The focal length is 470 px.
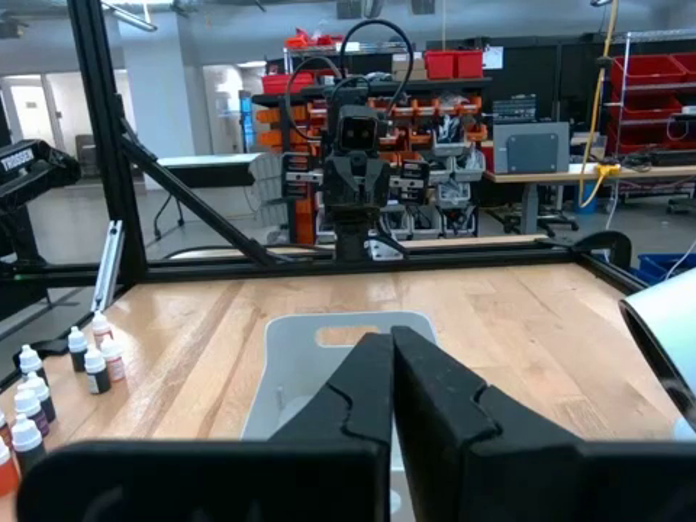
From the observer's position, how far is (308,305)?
2.125 ft

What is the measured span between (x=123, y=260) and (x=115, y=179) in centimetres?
12.7

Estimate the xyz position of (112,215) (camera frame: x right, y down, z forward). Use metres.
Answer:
(-0.368, -0.071, 0.733)

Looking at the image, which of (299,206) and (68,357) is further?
(299,206)

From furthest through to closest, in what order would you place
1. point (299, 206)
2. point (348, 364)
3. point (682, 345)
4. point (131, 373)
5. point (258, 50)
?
point (258, 50) > point (299, 206) > point (131, 373) > point (682, 345) > point (348, 364)

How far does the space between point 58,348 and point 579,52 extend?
14.513 ft

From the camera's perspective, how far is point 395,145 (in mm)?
2305

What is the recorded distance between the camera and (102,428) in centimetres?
40.3

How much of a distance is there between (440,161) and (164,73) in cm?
358.0

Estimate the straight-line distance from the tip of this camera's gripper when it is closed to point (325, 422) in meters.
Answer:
0.048

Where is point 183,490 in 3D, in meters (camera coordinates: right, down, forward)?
(-0.013, 0.018, 0.037)

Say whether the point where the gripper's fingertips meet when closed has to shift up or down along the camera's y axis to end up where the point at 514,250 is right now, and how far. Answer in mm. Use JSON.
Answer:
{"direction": "up", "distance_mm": 38}

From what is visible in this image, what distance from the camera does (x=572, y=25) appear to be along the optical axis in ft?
13.629

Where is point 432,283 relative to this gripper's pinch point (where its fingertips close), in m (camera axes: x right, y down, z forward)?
(0.116, 0.014, 0.596)

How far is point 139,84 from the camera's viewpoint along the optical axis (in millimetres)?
4713

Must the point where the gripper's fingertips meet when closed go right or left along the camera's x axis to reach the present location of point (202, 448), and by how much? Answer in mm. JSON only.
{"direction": "left", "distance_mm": 21}

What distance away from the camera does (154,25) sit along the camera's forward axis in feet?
15.034

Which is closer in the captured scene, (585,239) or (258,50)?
(585,239)

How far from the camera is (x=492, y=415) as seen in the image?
0.066m

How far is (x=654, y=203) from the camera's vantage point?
4169mm

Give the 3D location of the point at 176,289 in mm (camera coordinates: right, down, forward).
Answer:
(-270, 44, 739)

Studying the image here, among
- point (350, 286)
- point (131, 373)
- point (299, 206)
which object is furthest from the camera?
point (299, 206)

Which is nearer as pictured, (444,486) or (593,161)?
(444,486)

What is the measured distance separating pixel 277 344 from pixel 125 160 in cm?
48.0

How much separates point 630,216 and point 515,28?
1.914m

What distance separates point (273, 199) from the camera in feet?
9.041

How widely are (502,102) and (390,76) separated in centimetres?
158.4
